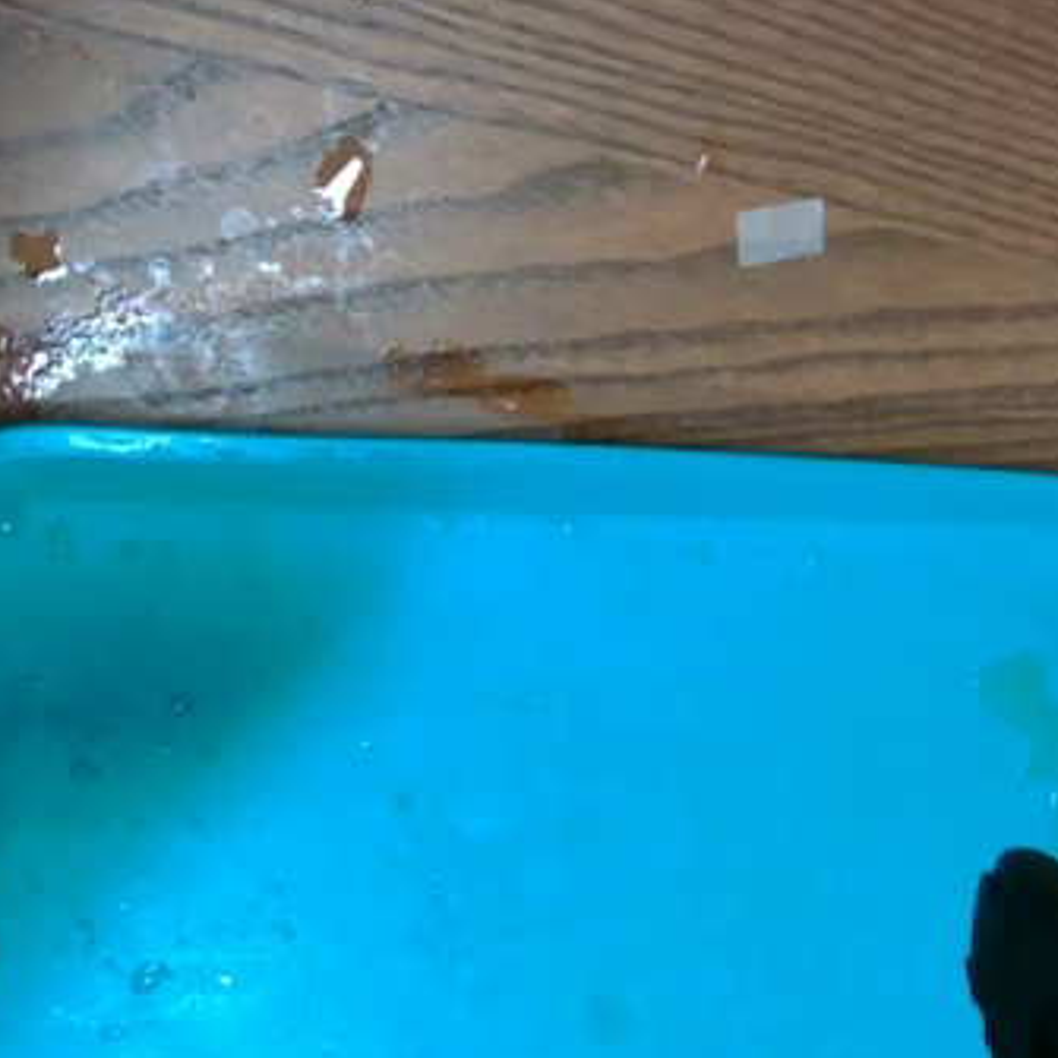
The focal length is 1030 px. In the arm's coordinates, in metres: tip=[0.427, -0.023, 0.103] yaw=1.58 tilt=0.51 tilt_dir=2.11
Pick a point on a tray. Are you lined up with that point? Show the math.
Tray: at (506, 715)
Where the gripper would land: (220, 602)
Error right in the image ≈ 0.061 m
Error up in the image ≈ -0.033 m
Image right, in the arm's axes = (cos(yaw), sin(yaw)) = (cos(1.58), sin(1.58)) = (-0.009, 1.000)
Image up, in the arm's axes = (-sin(yaw), cos(yaw)) = (-1.000, -0.009)
Move = error right · image right + error up · image up = 0.061 · (-0.009, 1.000) + (-0.033) · (-1.000, -0.009) = (0.032, 0.061) m
Goal = tip + move = (0.427, -0.023) + (0.032, 0.061) = (0.459, 0.038) m
Distance to move = √(0.032² + 0.061²) = 0.069 m
Lined up (within 0.02 m)? 0.069 ≥ 0.02, so no
